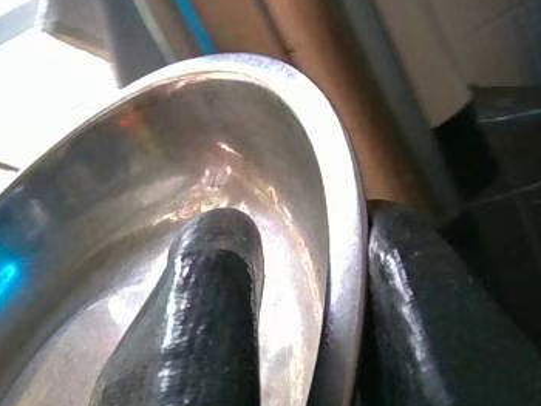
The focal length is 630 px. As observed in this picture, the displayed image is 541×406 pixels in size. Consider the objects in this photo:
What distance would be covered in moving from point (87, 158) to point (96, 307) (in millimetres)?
48

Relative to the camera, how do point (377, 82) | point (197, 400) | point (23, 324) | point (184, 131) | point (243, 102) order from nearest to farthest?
point (197, 400), point (243, 102), point (184, 131), point (23, 324), point (377, 82)

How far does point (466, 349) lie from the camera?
6.2 centimetres

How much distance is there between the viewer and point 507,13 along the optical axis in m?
0.526

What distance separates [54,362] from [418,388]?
0.524ft

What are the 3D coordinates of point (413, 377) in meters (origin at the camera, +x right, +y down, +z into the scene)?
(0.014, 0.018, 0.061)

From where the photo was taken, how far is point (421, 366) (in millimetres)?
61

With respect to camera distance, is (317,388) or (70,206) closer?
(317,388)

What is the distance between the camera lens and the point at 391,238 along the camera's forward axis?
0.257 ft

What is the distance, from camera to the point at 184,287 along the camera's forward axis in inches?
2.75

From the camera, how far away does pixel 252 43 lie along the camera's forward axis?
283 mm

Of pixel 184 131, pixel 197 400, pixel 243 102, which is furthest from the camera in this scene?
pixel 184 131

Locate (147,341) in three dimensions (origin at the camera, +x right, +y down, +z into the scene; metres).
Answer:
(-0.013, 0.015, 0.065)

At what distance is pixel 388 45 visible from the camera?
291 mm

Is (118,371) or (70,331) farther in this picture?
(70,331)

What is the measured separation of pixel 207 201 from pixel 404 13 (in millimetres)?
166

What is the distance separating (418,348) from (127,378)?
30mm

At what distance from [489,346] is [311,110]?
6.7 centimetres

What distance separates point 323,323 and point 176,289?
0.062ft

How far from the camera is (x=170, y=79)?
0.169 meters

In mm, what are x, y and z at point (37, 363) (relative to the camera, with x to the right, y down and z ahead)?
(-76, 53, 198)

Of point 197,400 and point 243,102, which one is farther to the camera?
point 243,102

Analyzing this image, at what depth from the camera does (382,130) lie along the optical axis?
295mm
